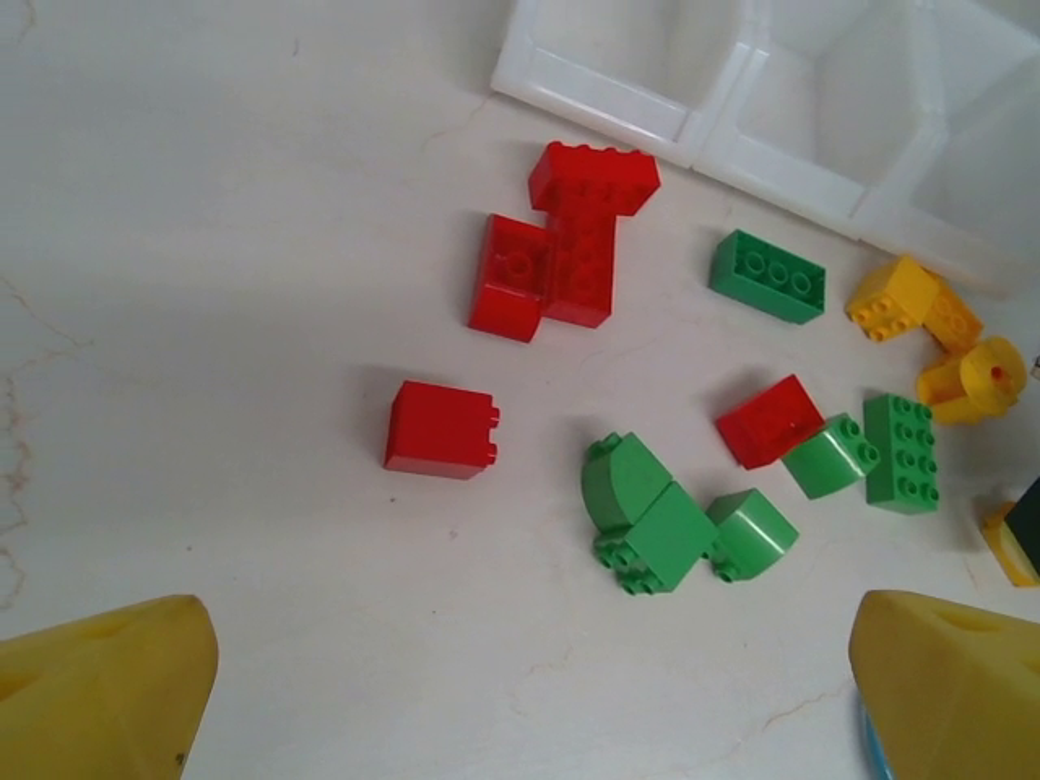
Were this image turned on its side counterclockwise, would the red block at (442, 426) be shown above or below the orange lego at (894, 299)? Below.
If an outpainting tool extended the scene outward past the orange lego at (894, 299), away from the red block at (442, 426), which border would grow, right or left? Right.
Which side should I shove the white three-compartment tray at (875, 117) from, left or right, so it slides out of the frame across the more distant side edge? Right.
